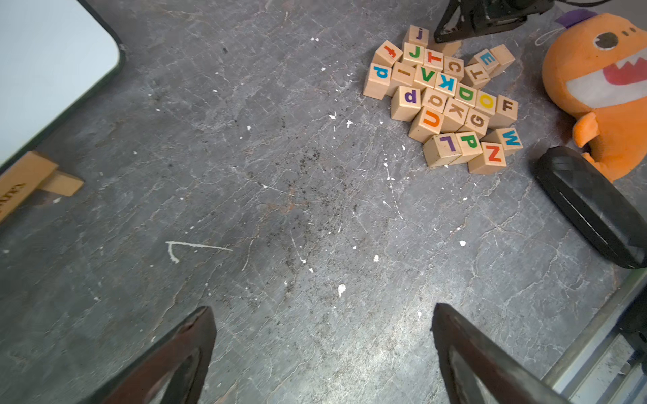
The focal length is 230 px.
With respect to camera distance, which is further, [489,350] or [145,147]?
[145,147]

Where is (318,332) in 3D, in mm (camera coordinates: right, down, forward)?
(-4, 136, 236)

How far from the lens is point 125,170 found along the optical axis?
260 millimetres

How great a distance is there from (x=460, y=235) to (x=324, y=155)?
0.19m

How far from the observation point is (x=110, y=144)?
0.27 metres

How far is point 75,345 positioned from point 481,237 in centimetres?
44.4

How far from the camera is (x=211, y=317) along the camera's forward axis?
0.10 metres

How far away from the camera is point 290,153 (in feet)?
0.94

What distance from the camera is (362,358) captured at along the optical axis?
9.20 inches

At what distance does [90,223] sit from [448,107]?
439 mm

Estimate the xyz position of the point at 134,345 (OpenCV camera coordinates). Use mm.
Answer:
(-180, 137, 215)

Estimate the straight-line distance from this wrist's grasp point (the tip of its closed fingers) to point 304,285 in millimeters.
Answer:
159

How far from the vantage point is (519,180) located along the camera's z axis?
315 millimetres

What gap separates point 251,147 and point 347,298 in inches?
7.99

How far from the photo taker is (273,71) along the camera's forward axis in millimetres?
320

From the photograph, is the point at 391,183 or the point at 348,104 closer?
the point at 391,183

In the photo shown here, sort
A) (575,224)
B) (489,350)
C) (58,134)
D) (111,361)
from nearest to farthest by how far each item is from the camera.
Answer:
(489,350), (111,361), (58,134), (575,224)

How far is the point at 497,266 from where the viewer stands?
27.7cm

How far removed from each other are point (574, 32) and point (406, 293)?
404mm

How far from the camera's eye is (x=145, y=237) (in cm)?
24.3

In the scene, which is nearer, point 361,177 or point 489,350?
point 489,350

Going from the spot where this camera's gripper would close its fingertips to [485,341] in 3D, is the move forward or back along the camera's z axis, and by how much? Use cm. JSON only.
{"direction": "back", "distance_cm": 2.5}

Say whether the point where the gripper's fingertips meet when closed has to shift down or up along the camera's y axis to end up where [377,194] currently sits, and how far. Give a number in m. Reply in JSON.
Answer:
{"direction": "up", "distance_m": 0.049}

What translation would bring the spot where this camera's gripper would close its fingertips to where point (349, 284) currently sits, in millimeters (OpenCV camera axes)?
(29, 45, 157)

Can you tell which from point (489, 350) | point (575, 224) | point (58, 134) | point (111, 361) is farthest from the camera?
point (575, 224)

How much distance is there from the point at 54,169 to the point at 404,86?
38.9 cm

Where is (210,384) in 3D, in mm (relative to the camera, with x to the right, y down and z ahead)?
(-106, 170, 214)
